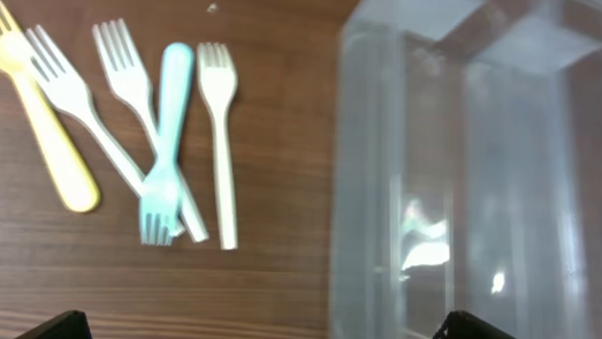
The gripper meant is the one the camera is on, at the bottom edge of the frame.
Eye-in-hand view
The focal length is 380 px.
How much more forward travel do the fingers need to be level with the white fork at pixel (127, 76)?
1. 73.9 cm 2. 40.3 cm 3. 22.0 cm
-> 3. 22.0 cm
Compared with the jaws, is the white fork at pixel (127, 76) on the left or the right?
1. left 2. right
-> 1. left
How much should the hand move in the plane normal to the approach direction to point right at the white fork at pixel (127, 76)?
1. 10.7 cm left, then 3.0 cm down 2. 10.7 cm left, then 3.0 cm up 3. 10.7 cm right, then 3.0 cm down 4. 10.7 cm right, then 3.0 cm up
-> 2. 10.7 cm left, then 3.0 cm up
